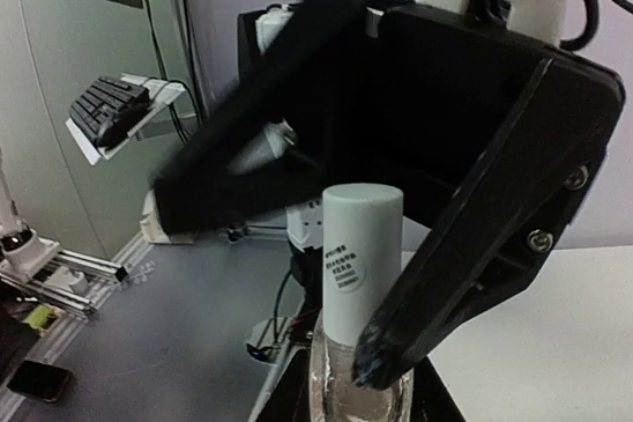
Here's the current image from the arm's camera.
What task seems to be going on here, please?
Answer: The gripper seems to be grasping or releasing a bottle.
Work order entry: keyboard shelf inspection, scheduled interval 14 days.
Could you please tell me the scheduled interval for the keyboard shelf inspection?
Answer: 14 days
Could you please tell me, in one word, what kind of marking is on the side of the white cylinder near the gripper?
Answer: Text
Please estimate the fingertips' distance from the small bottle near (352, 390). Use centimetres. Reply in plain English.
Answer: The fingertips are 2.1cm from the small bottle near (352, 390).
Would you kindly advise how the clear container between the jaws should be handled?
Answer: Grip it gently and keep it upright so it doesn't slip or tip over.
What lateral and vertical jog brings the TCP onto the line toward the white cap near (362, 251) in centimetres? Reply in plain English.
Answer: Approximately 0.2cm left and 3.6cm up.
